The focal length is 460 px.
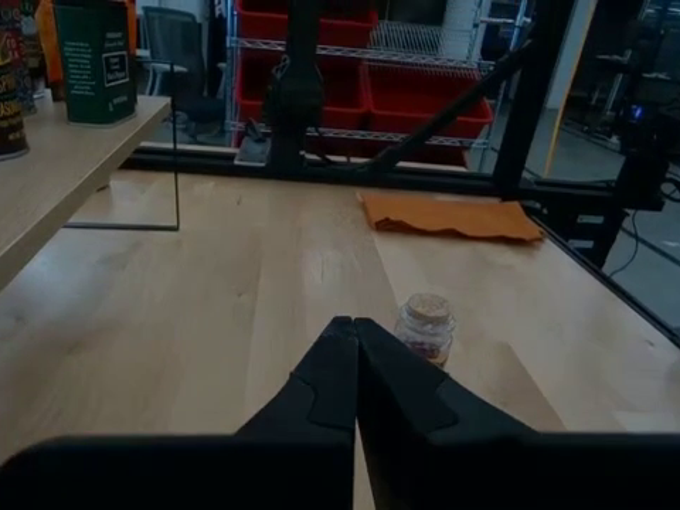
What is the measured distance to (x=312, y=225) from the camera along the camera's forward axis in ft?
1.930

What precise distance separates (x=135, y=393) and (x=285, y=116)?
0.505m

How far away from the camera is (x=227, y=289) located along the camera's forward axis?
1.409ft

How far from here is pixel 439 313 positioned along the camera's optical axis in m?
0.317

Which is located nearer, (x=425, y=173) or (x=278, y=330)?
(x=278, y=330)

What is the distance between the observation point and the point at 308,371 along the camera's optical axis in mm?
75

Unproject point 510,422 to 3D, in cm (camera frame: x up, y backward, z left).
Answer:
(-2.2, -6.1, -2.2)

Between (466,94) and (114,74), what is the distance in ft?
1.898

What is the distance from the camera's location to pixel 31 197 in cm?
20.0

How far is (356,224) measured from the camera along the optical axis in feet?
2.001

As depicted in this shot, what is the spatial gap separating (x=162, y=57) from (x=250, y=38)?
173.7cm

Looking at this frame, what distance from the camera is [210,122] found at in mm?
3405

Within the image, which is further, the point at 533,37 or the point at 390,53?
the point at 390,53

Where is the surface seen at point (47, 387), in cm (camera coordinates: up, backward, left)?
(-8.9, -29.3, 19.6)

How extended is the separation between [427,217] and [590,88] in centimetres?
483.1

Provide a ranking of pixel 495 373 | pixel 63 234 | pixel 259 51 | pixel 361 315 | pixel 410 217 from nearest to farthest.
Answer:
pixel 495 373, pixel 361 315, pixel 63 234, pixel 410 217, pixel 259 51

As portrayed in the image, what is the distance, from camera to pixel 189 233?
52.9cm
